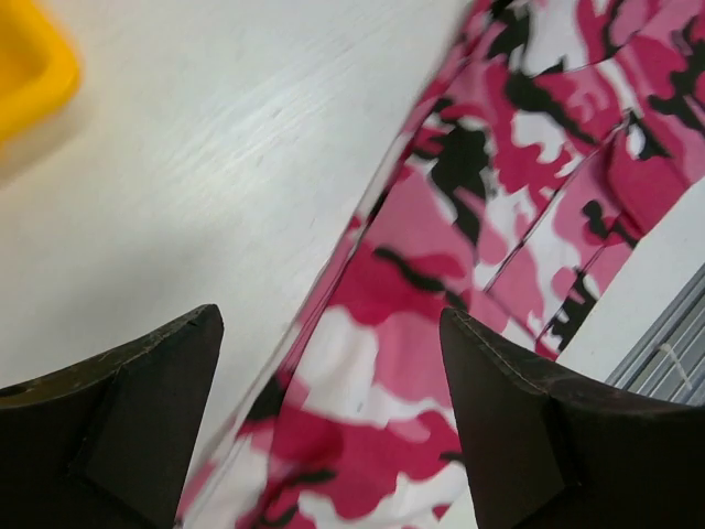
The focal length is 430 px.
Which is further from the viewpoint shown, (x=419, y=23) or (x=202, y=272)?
(x=419, y=23)

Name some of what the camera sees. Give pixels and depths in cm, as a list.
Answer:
- trouser leg (441,252): 32.7 cm

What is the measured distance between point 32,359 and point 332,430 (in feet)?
0.64

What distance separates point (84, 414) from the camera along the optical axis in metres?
0.07

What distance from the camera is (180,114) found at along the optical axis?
0.881 ft

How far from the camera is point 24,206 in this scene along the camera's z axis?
24.3cm

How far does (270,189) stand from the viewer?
0.959 feet

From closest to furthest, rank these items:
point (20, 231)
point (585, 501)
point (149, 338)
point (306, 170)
point (585, 501), point (149, 338), point (20, 231), point (306, 170)

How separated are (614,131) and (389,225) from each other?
23.2 centimetres

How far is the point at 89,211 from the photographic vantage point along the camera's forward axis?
0.26 metres

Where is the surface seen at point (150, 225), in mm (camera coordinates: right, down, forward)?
(-120, -27, 267)

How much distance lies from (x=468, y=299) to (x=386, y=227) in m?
0.09

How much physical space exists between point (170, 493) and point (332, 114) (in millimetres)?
259

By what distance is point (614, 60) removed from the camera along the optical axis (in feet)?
1.22

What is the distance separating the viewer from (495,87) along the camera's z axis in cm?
33.6

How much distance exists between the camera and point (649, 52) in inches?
15.09

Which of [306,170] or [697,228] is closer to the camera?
[306,170]

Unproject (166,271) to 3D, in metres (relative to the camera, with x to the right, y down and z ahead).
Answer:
(-0.112, 0.002, 0.273)
